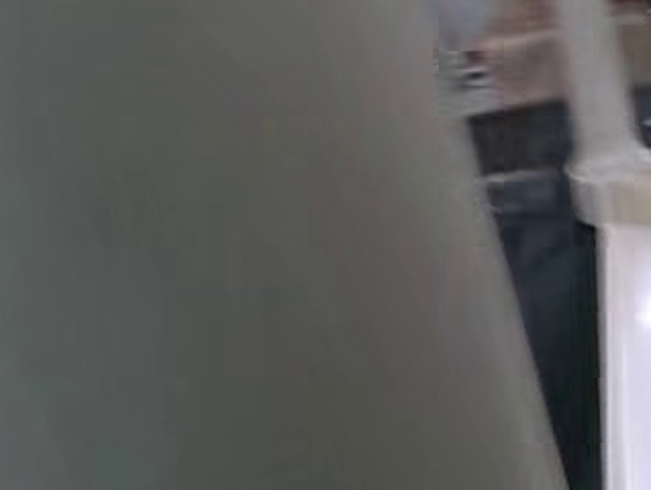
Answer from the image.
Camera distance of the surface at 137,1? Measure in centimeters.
Around 4.9 centimeters.

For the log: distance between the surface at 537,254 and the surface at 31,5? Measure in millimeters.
Roughly 429 millimeters in a straight line.

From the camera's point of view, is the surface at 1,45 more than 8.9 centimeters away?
no

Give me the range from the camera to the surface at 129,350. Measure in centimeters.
The surface at 129,350 sits about 5.3 centimeters away.

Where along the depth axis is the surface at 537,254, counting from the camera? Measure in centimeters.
Around 45.5 centimeters.

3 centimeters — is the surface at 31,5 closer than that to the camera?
no

